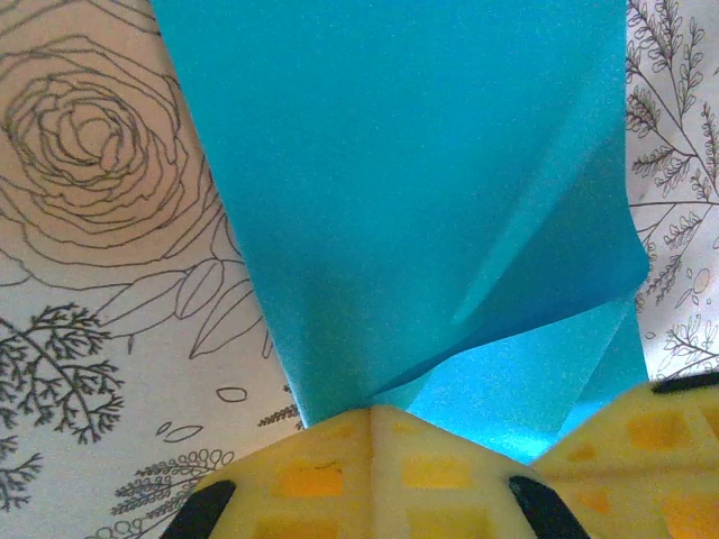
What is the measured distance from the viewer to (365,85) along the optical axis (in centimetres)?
7.4

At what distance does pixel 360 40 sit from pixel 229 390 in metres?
0.064

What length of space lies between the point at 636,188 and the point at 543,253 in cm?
3.6

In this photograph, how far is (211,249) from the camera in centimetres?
7.0

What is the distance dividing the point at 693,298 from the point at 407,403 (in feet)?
0.374

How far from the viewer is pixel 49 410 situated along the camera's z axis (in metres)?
0.065

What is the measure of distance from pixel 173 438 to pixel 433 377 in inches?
2.14

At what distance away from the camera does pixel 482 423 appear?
11.1 cm

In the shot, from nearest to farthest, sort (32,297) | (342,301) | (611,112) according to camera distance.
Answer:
(32,297)
(342,301)
(611,112)

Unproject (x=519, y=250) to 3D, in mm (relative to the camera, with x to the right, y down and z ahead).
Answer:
(36, -4, 102)

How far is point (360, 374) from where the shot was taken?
0.293 ft

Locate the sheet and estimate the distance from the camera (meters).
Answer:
[404,191], 0.083 meters

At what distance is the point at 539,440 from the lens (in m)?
0.123

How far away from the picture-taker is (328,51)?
0.229 feet

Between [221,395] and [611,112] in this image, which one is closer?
[221,395]

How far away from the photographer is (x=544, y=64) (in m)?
0.091

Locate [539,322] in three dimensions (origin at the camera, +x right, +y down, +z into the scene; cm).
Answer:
(4.5, 1.3, 11.1)
